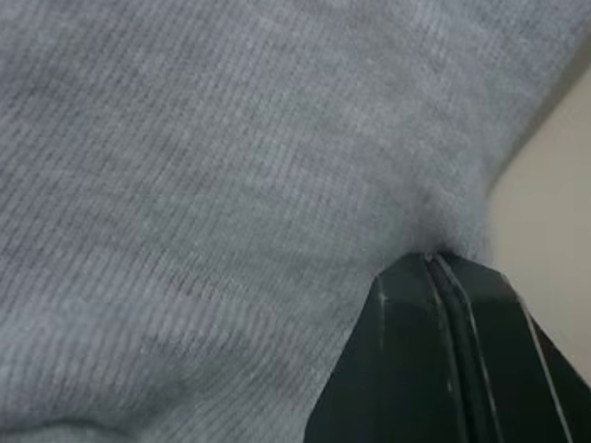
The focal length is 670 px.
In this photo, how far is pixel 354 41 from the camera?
0.09 meters

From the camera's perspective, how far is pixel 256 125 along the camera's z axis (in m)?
0.09

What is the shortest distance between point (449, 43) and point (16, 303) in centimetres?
6.3

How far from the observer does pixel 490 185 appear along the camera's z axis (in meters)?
0.10

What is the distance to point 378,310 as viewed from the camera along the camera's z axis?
0.07 metres

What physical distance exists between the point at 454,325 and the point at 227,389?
3.1 centimetres

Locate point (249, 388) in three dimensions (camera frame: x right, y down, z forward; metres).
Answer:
(-0.006, 0.021, 0.085)

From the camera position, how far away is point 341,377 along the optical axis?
7.6 cm

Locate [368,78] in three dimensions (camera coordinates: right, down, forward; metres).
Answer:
(0.010, -0.019, 0.090)

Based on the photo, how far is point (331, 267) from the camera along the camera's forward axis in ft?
0.29

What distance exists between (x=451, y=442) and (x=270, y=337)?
33 millimetres

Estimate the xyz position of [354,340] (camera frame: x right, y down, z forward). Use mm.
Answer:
(7, 14, 77)

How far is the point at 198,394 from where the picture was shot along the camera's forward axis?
0.273ft

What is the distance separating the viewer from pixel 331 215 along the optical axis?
8.9 centimetres

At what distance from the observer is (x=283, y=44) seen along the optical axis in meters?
0.09

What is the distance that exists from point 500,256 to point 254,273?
0.04 metres

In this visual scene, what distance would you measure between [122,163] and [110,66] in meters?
0.01
